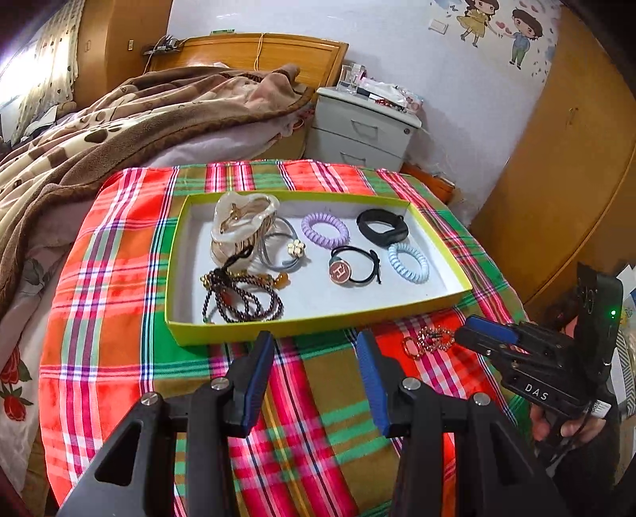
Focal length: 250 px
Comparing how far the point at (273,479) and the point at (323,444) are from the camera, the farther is the point at (323,444).
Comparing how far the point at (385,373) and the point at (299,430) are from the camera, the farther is the point at (299,430).
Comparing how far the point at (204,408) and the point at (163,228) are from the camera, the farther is the point at (163,228).
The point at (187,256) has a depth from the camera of 20 centimeters.
